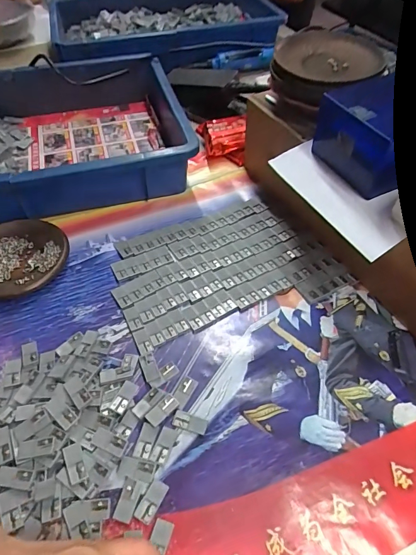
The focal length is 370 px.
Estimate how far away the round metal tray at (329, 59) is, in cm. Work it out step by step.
Opposite edges: (274, 49), (386, 64)
True size ≈ 12.4 cm
Apparent size = sqrt((386 - 274)^2 + (64 - 49)^2) = 113 px
Depth = focal length * true size / apparent size = 370 * 12.4 / 113 = 40.6 cm
